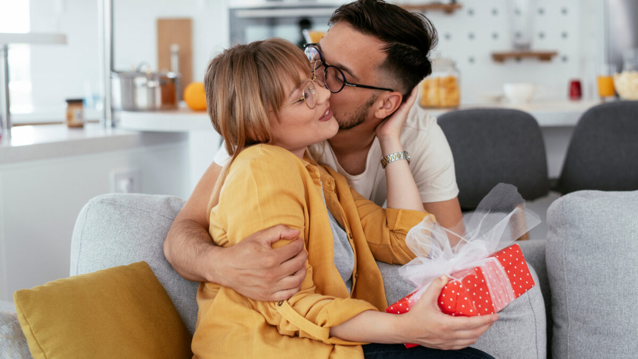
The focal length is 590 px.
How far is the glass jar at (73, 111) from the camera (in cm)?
271.3
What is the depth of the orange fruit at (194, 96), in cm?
271.1
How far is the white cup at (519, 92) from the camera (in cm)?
319.5
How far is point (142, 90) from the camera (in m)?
2.711
